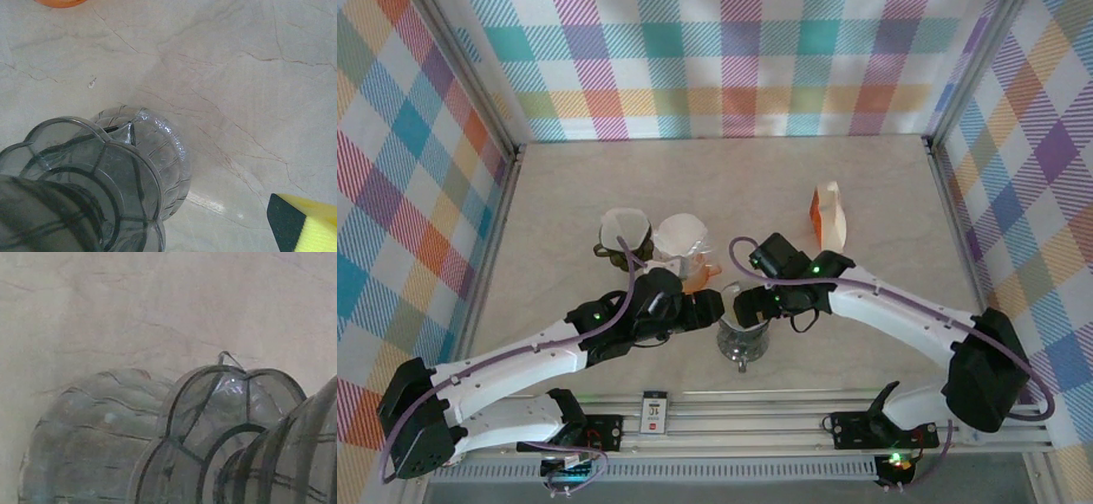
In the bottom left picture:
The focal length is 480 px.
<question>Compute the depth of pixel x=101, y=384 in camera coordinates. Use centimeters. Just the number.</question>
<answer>23.2</answer>
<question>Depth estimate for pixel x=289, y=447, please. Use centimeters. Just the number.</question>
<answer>11.2</answer>
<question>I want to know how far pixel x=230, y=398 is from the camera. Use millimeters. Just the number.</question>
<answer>171</answer>
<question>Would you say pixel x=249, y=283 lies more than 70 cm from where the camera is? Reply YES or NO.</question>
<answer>NO</answer>
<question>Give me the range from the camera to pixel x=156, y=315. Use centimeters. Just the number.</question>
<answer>27.9</answer>
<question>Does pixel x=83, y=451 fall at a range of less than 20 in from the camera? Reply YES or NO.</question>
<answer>YES</answer>
